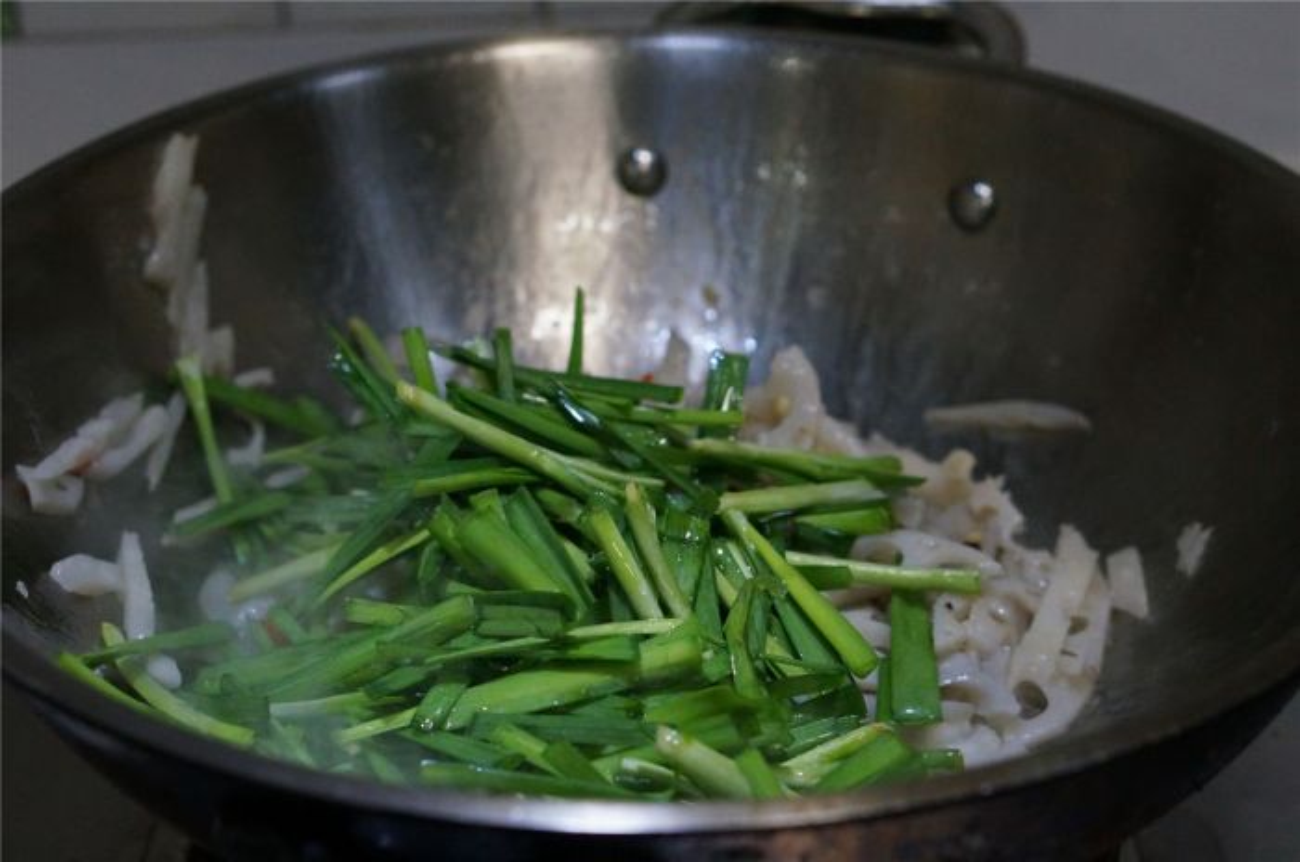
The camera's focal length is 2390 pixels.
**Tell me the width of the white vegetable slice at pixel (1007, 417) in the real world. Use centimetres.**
About 0.9 cm

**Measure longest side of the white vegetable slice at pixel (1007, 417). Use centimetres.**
About 4.8 cm

